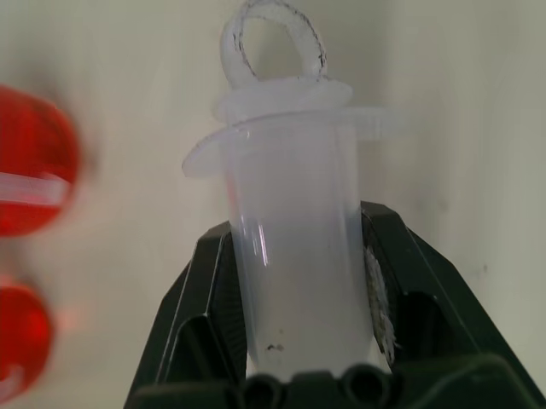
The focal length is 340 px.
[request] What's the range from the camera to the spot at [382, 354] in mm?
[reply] 81
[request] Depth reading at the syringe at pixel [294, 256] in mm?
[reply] 78
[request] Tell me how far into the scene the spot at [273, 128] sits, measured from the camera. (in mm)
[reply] 75
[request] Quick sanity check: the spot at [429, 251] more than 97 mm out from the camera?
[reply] No
